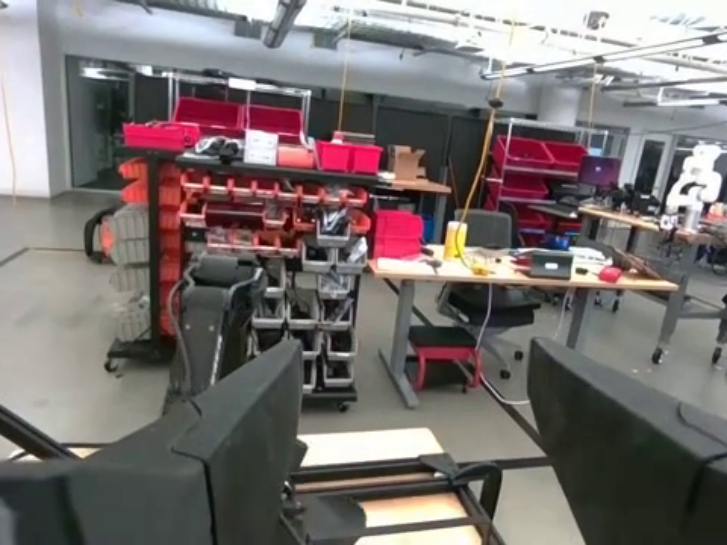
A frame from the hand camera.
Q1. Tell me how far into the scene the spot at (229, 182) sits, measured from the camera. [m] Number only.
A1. 2.20

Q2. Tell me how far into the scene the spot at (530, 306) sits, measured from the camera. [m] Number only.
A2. 3.22

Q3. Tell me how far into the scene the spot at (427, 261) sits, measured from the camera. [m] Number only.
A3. 2.70

